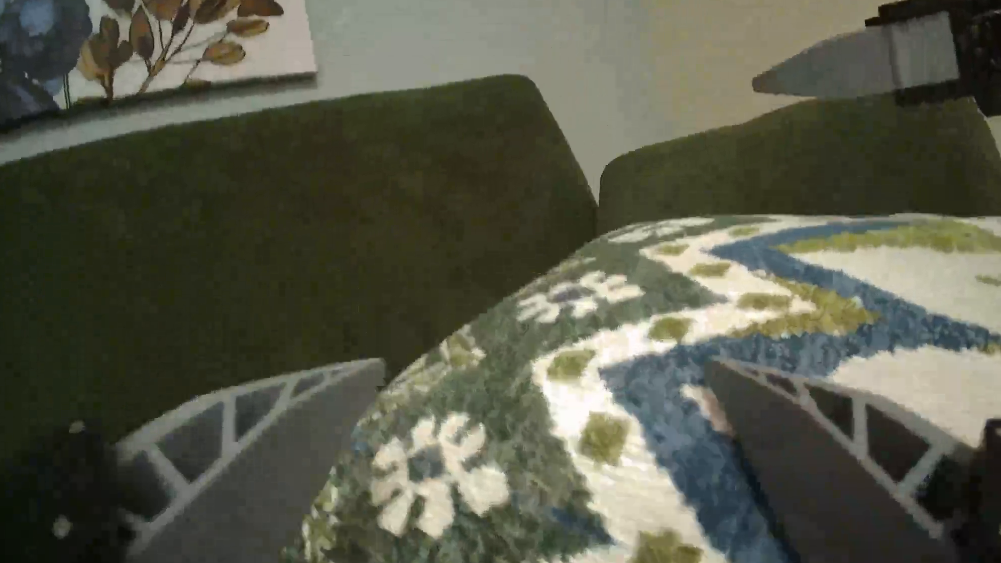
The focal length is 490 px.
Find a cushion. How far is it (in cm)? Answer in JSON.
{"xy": [826, 155], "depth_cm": 48.8}
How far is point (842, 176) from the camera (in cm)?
46.8
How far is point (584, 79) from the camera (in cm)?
143.0
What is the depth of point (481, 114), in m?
0.740
